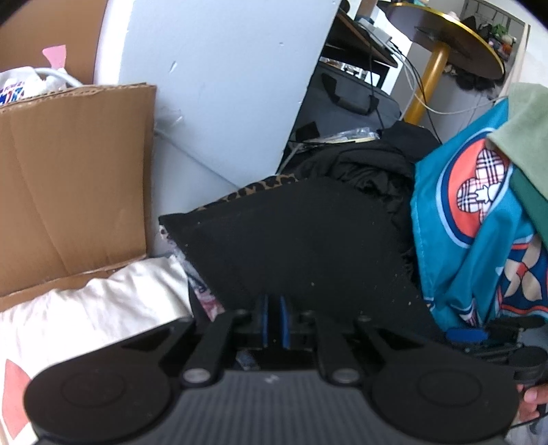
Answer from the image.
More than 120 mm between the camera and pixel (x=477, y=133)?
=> Yes.
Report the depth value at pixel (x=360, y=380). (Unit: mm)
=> 55 mm.
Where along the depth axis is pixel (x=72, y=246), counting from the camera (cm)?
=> 21.4 cm.
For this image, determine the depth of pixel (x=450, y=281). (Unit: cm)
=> 30.0 cm.
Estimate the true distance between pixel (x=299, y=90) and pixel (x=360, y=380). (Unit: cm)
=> 31.1 cm.
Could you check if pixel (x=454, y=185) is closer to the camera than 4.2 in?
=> No.
